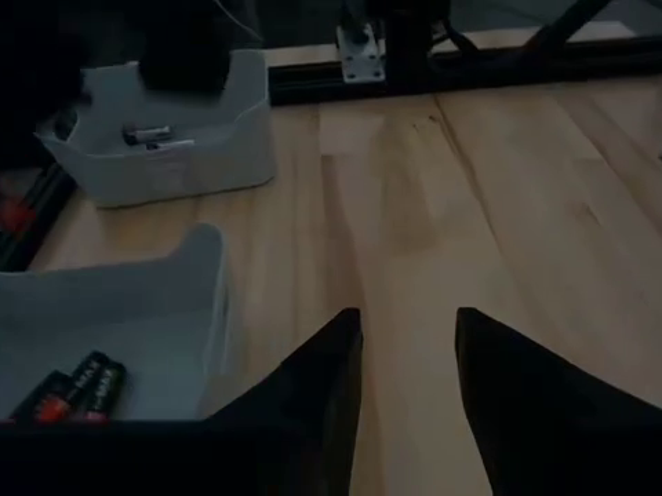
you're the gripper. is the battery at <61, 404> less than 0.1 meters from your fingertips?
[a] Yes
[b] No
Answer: b
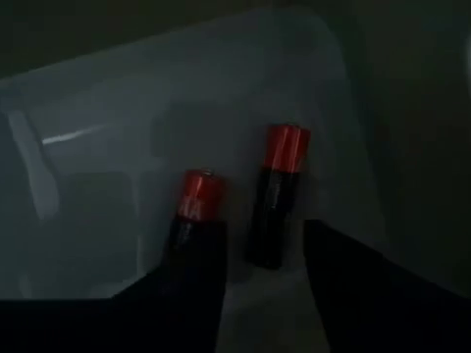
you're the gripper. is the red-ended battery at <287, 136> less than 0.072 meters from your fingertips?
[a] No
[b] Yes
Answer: b
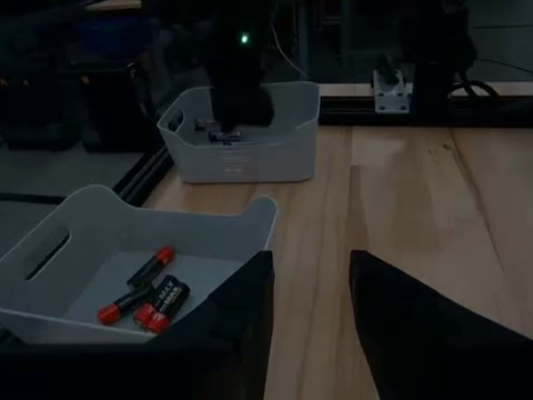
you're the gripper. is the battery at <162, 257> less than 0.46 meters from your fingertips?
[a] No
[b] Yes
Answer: b
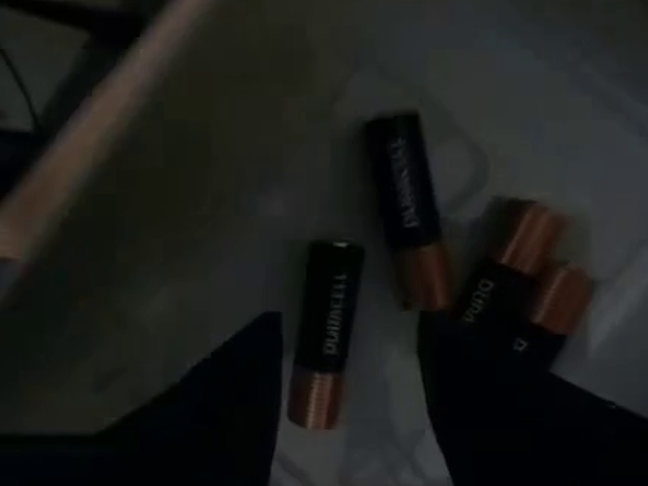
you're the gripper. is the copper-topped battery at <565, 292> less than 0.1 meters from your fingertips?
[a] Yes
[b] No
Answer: a
